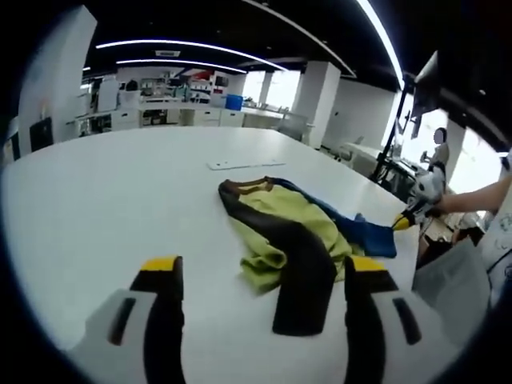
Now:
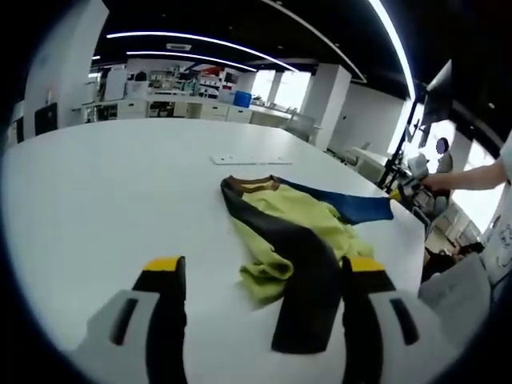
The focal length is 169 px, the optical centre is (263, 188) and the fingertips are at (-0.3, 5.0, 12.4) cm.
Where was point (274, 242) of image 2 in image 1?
[268, 236]
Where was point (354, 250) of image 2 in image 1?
[344, 240]
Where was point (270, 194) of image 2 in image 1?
[264, 194]
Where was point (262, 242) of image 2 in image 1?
[258, 236]
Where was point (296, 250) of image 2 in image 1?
[290, 244]
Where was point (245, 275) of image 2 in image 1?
[245, 267]
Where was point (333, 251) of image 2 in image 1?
[322, 242]
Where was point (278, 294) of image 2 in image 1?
[275, 282]
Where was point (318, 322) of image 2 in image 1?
[314, 305]
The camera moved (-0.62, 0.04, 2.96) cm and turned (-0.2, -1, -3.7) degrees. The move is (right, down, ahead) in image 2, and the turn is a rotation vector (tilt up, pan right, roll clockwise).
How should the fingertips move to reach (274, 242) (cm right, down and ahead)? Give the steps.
Match in image 1: (268, 236)
Lens distortion: small
Corrected for the turn = (268, 236) rotated by (0.2, 1, 3.7) degrees = (268, 236)
Parallax in x = 268 - 274 = -6 px, too small to triangulate
Depth by eye ≈ 20.7 cm
Right of the camera ≈ 1.4 cm
Down from the camera ≈ 6.9 cm
From the fingertips = (right, down, depth) - fingertips = (1.4, 6.9, 20.7) - (-0.3, 5.0, 12.4) = (1.7, 1.9, 8.3) cm
Would the fingertips close on that exact spot? no
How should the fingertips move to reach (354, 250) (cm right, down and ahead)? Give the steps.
Match in image 1: (344, 240)
Lens distortion: too large to triangulate
Depth by eye ≈ 23.5 cm
Right of the camera ≈ 15.1 cm
Down from the camera ≈ 10.1 cm
From the fingertips = (right, down, depth) - fingertips = (15.1, 10.1, 23.5) - (-0.3, 5.0, 12.4) = (15.4, 5.1, 11.1) cm
Would the fingertips close on that exact spot? no
